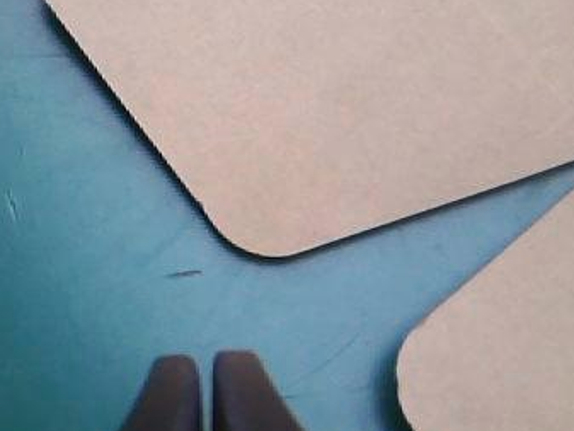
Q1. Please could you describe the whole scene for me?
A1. Two flat, tan pieces that look like cardboard or board lie on a blue surface, one reaching in from the top and the other from the right. The surface has a few scratches and a small dark mark. Two dark gripper fingers point in from the bottom, close together with a narrow gap between them.

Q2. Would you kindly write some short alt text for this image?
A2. Two tan, round-cornered flat pieces on a scuffed blue surface above a gripper's dark fingertips.

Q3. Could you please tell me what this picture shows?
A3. It shows two flat, light brown pieces with rounded corners on a blue surface, with the dark tips of a gripper at the bottom edge.

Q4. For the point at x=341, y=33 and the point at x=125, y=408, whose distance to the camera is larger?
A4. the point at x=341, y=33

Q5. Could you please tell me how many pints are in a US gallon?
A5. Eight pints

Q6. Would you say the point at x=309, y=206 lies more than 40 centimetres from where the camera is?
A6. nope

